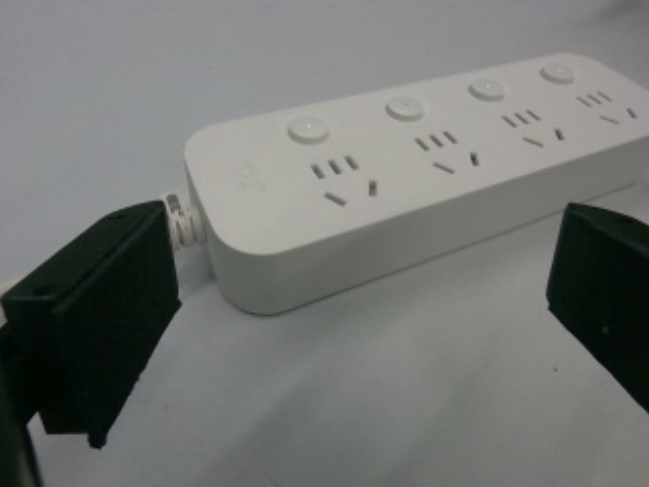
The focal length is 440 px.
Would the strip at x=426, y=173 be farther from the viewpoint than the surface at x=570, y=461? Yes
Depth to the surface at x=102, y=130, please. Approx. 21.2 centimetres
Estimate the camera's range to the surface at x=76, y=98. Approx. 23.1 centimetres
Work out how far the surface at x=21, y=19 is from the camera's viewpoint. Approx. 29.2 centimetres
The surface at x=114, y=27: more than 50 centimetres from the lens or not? No
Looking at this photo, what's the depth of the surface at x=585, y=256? Approx. 8.4 centimetres
